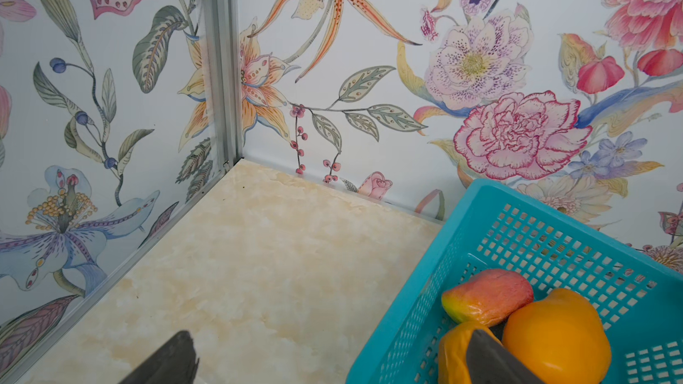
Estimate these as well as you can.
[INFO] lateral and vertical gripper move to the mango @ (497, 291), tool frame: 0.186 m to the right / 0.149 m down
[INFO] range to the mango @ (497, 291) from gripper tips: 0.291 m
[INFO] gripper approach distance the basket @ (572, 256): 0.207 m
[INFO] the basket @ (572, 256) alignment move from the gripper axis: 0.294 m to the right / 0.135 m down
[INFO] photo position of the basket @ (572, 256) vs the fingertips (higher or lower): higher
